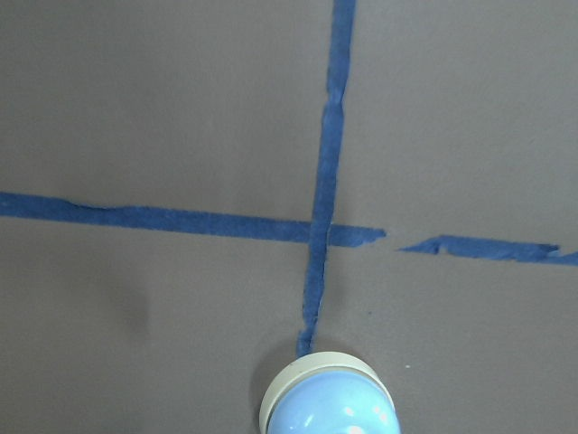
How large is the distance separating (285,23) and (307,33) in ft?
0.034

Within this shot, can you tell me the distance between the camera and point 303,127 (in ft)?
0.620

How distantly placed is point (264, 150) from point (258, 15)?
57mm

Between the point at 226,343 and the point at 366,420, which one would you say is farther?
the point at 226,343

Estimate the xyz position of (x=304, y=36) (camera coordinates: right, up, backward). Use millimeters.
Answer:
(7, 80, -184)

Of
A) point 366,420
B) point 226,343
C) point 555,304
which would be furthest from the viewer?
point 555,304

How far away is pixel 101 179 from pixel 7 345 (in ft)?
0.276

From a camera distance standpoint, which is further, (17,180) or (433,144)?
(433,144)

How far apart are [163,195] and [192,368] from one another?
81 millimetres

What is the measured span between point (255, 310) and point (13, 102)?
0.442 ft

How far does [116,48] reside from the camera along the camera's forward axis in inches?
6.86

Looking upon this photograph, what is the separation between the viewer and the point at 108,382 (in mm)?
191

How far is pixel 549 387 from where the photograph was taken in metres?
0.224

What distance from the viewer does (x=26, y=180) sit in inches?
6.92

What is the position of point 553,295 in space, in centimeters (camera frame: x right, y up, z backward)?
(13.7, -3.9, -21.8)

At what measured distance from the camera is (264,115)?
0.610 ft

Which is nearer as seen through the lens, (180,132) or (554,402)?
(180,132)

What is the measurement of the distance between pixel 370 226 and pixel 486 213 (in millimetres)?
59

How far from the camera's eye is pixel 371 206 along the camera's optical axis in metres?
0.198

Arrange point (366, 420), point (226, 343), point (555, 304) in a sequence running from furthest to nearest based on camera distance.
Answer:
1. point (555, 304)
2. point (226, 343)
3. point (366, 420)

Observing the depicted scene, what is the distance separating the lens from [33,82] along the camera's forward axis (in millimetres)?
172

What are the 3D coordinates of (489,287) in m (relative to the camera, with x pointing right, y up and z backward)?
(0.101, -0.034, -0.212)

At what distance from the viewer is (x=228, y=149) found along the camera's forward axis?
0.186m
